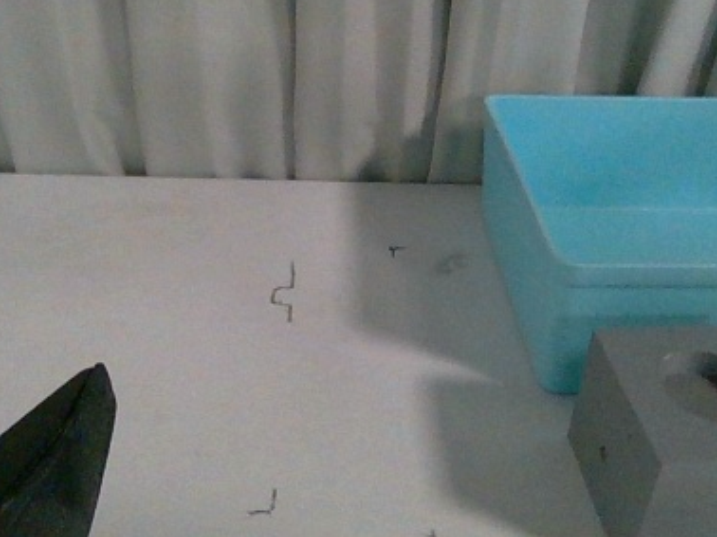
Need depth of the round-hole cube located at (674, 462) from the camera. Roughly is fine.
0.33 m.
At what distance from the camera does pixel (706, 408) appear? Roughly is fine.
0.36 m.
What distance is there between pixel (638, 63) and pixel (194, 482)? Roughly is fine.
0.48 m.
